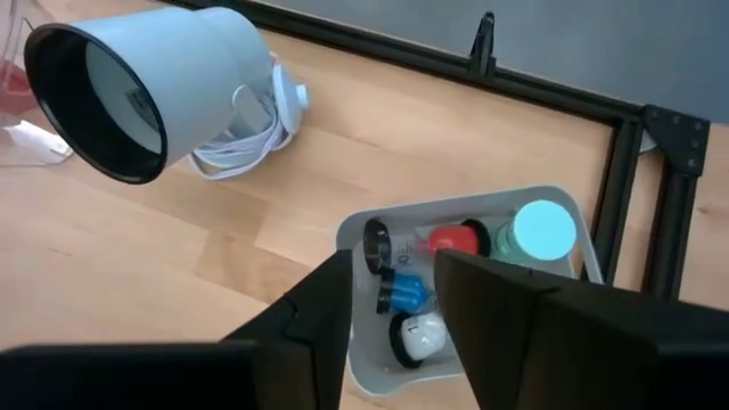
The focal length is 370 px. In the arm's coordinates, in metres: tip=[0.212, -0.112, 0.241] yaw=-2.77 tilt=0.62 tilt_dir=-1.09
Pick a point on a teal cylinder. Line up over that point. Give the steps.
Teal cylinder: at (543, 231)
Going straight down, the gripper lands at: (397, 289)
Error right in the image ≈ 0.105 m
Error up in the image ≈ 0.038 m
Image right, in the arm's axes = (cos(yaw), sin(yaw)) = (cos(-2.77), sin(-2.77)) = (-0.932, -0.363)
Image up, in the arm's axes = (-sin(yaw), cos(yaw)) = (0.363, -0.932)
Move = error right × image right + error up × image up = 0.105 × (-0.932, -0.363) + 0.038 × (0.363, -0.932) = (-0.084, -0.074) m
Goal = tip + move = (0.212, -0.112) + (-0.084, -0.074) = (0.128, -0.186) m
Distance to move = √((-0.084)² + (-0.074)²) = 0.112 m
Lined up before the move (within 0.02 m)? 0.112 ≥ 0.02, so no
